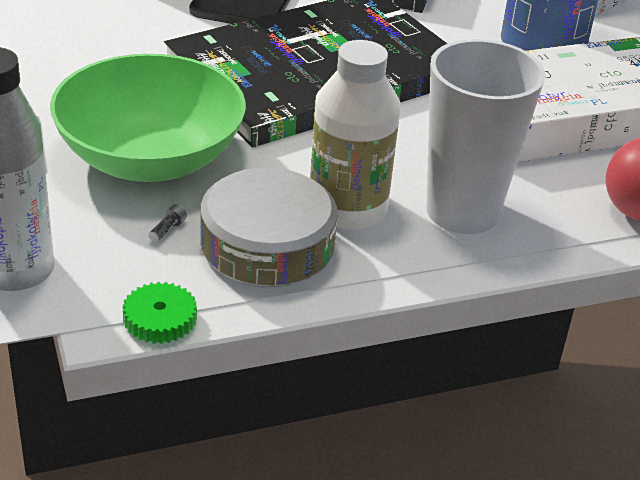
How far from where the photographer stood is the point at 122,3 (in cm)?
100.2

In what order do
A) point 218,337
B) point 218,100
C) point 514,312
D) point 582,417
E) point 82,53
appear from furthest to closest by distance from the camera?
point 582,417
point 82,53
point 218,100
point 514,312
point 218,337

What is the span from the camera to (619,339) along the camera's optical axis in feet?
6.678

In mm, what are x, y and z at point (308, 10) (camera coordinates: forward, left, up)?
(976, 9, 187)

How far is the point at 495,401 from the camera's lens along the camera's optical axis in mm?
1903

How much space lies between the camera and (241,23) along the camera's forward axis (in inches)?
37.50

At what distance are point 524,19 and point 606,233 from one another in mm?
226

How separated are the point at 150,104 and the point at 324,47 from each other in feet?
0.504

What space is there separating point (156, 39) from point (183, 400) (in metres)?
0.871

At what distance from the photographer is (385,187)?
775 millimetres

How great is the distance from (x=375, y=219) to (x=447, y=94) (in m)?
0.106

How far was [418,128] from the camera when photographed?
0.881 metres

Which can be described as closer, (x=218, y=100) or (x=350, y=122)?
(x=350, y=122)

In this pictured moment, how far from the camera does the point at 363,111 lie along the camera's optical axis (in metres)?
0.730

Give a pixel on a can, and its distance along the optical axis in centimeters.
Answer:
(268, 227), 72.2 centimeters

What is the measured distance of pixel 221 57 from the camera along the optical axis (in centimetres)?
91.0

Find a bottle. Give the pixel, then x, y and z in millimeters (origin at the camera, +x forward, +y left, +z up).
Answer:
[356,135], at (736, -22, 64)

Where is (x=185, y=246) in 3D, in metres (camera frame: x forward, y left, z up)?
(0.758, 0.085, -0.004)

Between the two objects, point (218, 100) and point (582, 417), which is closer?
point (218, 100)
